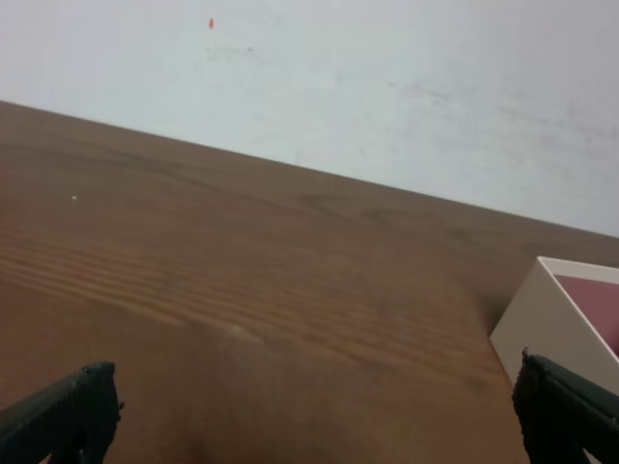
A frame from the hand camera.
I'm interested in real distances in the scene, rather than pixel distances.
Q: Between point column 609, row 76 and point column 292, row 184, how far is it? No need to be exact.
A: 423 millimeters
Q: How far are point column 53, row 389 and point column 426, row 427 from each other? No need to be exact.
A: 262 millimeters
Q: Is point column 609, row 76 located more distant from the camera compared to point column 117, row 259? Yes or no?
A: yes
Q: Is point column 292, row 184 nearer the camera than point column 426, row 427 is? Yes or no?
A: no
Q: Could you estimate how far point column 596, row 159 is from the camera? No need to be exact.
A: 575 millimeters
